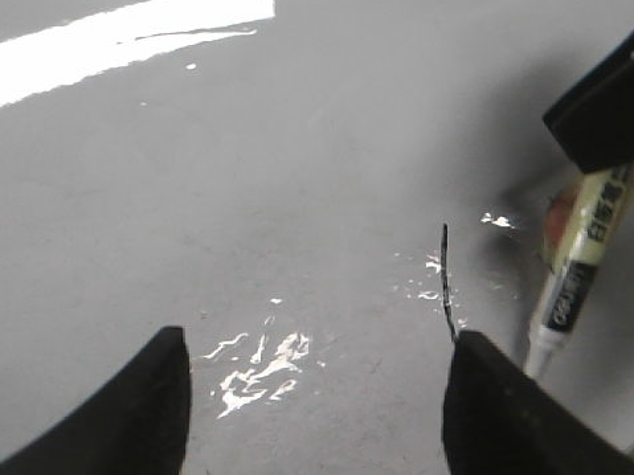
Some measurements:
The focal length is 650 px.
the marker near 577,269 sideways distance from gripper: 8.9 centimeters to the right.
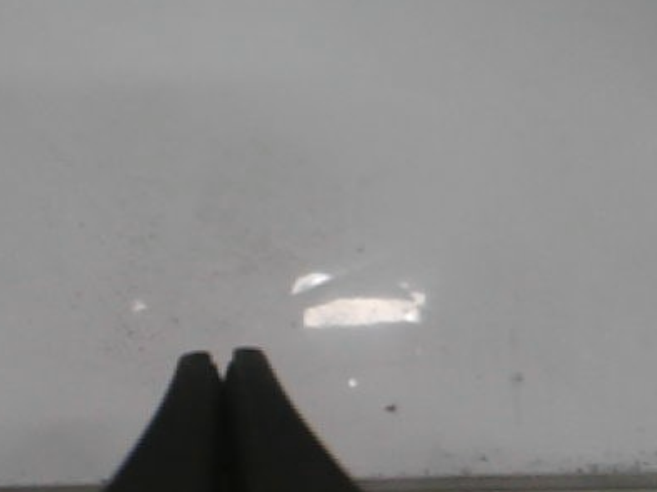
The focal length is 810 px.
the board near 219,107 sideways distance from gripper: 0.1 centimeters to the left.
